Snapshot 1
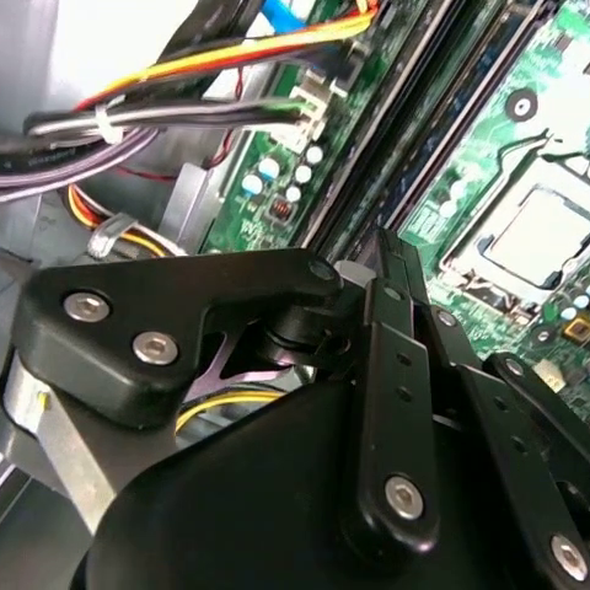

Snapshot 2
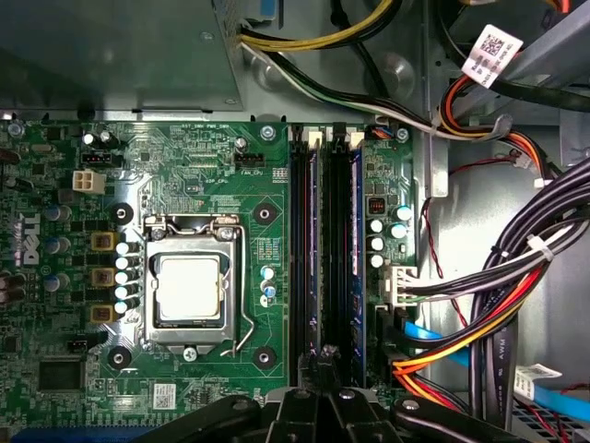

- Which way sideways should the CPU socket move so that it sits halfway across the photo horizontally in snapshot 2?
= right
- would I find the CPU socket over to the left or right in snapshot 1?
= right
